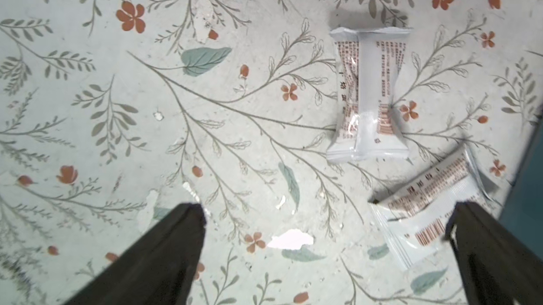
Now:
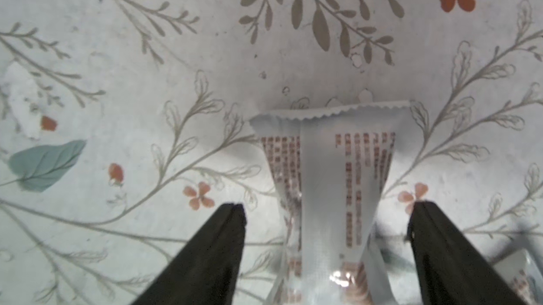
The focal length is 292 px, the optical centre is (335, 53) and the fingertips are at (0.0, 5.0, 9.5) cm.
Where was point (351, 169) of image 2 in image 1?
[384, 58]
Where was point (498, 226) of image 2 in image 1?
[451, 134]
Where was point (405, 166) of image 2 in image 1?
[405, 89]
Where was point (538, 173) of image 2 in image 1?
[473, 103]
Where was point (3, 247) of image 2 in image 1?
[159, 110]
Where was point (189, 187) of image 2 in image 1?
[285, 85]
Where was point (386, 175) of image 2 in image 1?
[400, 66]
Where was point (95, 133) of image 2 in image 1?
[238, 44]
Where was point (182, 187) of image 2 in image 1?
[281, 85]
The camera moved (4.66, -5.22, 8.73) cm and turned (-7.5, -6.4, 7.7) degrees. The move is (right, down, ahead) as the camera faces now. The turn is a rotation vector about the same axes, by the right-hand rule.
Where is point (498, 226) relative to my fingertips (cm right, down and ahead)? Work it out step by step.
Same point in image 1: (451, 134)
Lens distortion: small
With the camera's turn undone = (451, 134) rotated by (7.5, 6.4, -7.7) degrees = (495, 79)
Parallax in y = 79 - 226 = -147 px
Pixels from centre = 79 - 53 = 26 px
Depth = (focal length · move down - pixels from centre · move ahead) / parallax = (292 · (-5.22) - 26 · 8.73) / (-147) = (-1524.24 - 226.98) / (-147) = -1751.22 / (-147) = 11.9 cm
Right of the camera ≈ 6.7 cm
Down from the camera ≈ 6.7 cm
From the fingertips = (right, down, depth) - fingertips = (6.7, 6.7, 11.9) - (0.0, 5.0, 9.5) = (6.7, 1.7, 2.4) cm
Between the fingers? no
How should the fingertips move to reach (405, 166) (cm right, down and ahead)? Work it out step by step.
Same point in image 1: (405, 89)
Lens distortion: small
With the camera's turn undone = (405, 89) rotated by (7.5, 6.4, -7.7) degrees = (442, 39)
Parallax in y = 39 - 166 = -127 px
Pixels from centre = 39 - 53 = -14 px
Depth = (focal length · move down - pixels from centre · move ahead) / parallax = (292 · (-5.22) - (-14) · 8.73) / (-127) = (-1524.24 - (-122.22)) / (-127) = -1402.02 / (-127) = 11.0 cm
Right of the camera ≈ 2.7 cm
Down from the camera ≈ 4.0 cm
From the fingertips = (right, down, depth) - fingertips = (2.7, 4.0, 11.0) - (0.0, 5.0, 9.5) = (2.7, -1.0, 1.5) cm
Between the fingers? no
